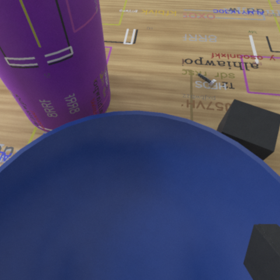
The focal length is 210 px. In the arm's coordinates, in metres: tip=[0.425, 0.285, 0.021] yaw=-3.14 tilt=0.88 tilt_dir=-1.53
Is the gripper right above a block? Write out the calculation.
Block: at (251, 127)
Spot straight below the gripper: (124, 249)
Error right in the image ≈ 0.079 m
Error up in the image ≈ 0.067 m
Image right, in the arm's axes = (cos(yaw), sin(yaw)) = (cos(-3.14), sin(-3.14)) = (-1.000, -0.002)
Image up, in the arm's axes = (-sin(yaw), cos(yaw)) = (0.002, -1.000)
Move = error right · image right + error up · image up = 0.079 · (-1.000, -0.002) + 0.067 · (0.002, -1.000) = (-0.079, -0.067) m
New position = tip + move = (0.425, 0.285) + (-0.079, -0.067) = (0.346, 0.218) m
Length of the move = √((-0.079)² + (-0.067)²) = 0.104 m
Lined up (within 0.02 m)? 0.104 ≥ 0.02, so no
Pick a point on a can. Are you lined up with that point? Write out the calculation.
Can: at (44, 54)
Spot straight below the gripper: (124, 249)
Error right in the image ≈ -0.039 m
Error up in the image ≈ 0.081 m
Image right, in the arm's axes = (cos(yaw), sin(yaw)) = (cos(-3.14), sin(-3.14)) = (-1.000, -0.002)
Image up, in the arm's axes = (-sin(yaw), cos(yaw)) = (0.002, -1.000)
Move = error right · image right + error up · image up = -0.039 · (-1.000, -0.002) + 0.081 · (0.002, -1.000) = (0.039, -0.081) m
New position = tip + move = (0.425, 0.285) + (0.039, -0.081) = (0.464, 0.204) m
Length of the move = √(0.039² + (-0.081)²) = 0.090 m
Lined up (within 0.02 m)? 0.090 ≥ 0.02, so no
